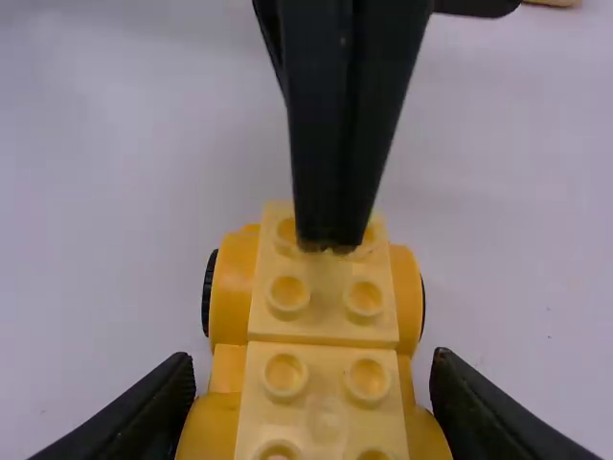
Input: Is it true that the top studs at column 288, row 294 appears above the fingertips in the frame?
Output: yes
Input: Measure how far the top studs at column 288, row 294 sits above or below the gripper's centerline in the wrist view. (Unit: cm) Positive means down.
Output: -2.5
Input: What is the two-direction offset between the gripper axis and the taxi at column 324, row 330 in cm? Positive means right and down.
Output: [0.3, -2.0]
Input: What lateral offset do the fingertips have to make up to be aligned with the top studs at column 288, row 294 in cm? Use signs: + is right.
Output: -0.5
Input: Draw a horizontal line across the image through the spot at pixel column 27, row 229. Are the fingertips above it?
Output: no
